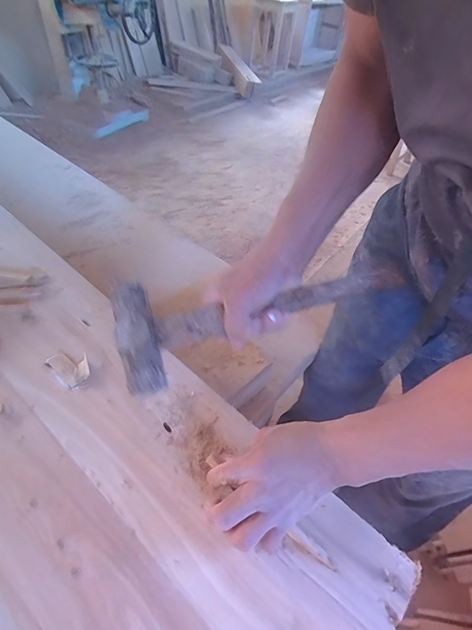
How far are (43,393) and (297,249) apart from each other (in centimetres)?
35.8

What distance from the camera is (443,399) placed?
0.27 metres

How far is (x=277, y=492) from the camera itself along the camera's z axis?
1.021 ft

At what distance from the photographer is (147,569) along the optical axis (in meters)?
0.32

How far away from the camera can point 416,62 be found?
0.864 feet

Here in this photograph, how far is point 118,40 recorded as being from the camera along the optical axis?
2.17m

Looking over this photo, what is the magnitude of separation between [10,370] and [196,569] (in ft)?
1.08

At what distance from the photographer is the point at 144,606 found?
0.30 metres

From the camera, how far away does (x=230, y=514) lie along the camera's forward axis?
30.7 centimetres

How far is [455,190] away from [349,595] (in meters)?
0.40

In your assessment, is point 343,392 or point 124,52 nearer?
point 343,392

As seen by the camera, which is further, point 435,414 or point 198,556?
point 198,556

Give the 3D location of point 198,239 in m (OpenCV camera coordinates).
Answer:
(-0.211, -0.419, 1.883)

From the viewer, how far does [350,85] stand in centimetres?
35.0

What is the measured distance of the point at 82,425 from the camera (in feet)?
1.34

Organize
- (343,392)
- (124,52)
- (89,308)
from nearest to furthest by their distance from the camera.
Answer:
(89,308) → (343,392) → (124,52)

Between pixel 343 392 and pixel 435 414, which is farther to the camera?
pixel 343 392

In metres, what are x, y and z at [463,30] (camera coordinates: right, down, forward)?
(0.148, -0.185, 0.220)

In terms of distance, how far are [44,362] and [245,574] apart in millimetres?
350

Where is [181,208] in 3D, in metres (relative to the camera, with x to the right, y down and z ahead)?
(-0.321, -0.624, 1.982)

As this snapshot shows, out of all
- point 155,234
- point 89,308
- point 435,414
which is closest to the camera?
point 435,414

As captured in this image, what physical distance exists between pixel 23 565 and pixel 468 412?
407 mm

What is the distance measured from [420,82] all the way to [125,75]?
259.5 centimetres
